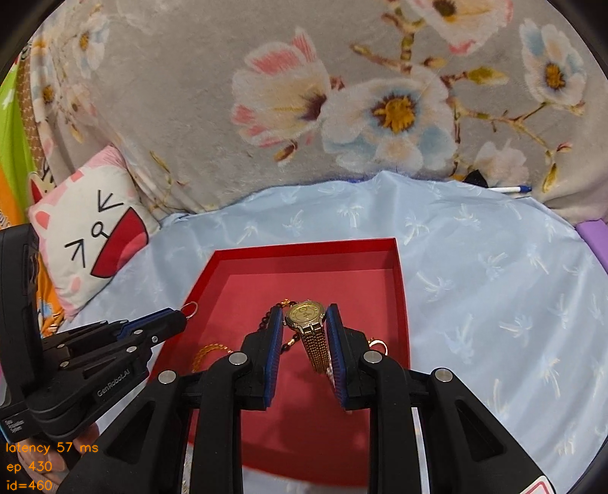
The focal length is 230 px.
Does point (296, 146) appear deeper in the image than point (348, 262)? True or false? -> true
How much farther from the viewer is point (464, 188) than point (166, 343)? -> ~103mm
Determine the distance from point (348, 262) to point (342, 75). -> ~261mm
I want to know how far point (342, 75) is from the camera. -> ~254mm
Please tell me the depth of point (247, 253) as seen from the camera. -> ~308mm
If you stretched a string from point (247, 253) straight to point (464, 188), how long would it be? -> ~358mm
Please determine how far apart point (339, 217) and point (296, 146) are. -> ~149mm
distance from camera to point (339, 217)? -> ~343mm
